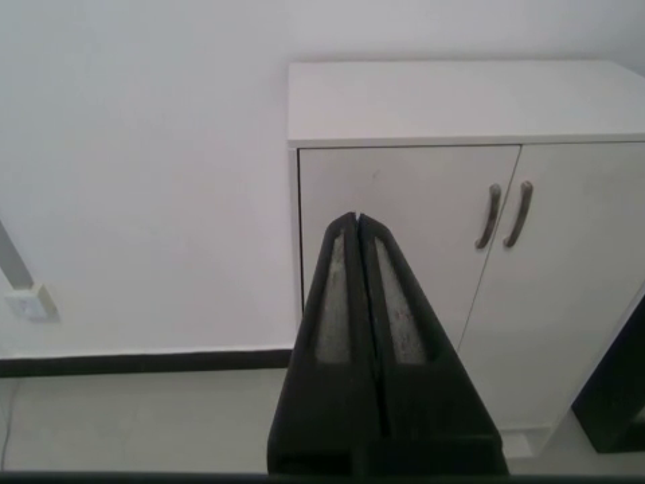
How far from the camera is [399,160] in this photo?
44.4 cm

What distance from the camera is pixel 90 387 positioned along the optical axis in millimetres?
1010

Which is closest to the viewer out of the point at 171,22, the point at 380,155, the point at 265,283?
the point at 380,155

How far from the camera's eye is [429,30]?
62.1 cm

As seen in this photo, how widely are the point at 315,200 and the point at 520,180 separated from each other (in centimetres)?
22.3

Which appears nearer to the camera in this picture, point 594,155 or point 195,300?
point 594,155

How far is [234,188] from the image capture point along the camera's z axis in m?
0.754

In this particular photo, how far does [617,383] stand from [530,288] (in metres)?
0.417

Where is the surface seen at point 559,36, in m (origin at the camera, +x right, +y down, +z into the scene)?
(0.344, -0.298, 0.638)

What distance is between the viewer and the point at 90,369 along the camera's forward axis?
3.326ft

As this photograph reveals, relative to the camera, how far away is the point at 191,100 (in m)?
0.657

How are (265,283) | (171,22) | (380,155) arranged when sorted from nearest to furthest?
(380,155), (171,22), (265,283)

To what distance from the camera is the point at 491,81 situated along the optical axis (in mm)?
564

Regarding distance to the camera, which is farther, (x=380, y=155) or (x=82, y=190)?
(x=82, y=190)

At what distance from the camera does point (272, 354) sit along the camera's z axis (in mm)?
1024

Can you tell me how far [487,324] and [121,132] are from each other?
2.030 feet

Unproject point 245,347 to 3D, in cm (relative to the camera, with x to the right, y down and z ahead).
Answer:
(-17.9, 24.5, 101.5)

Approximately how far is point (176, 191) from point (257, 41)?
0.933 ft

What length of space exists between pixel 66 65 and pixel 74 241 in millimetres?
322

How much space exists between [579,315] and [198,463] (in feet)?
2.516

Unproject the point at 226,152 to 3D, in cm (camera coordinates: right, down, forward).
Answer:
(-15.5, -14.4, 71.1)

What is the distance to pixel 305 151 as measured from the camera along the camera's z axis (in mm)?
426
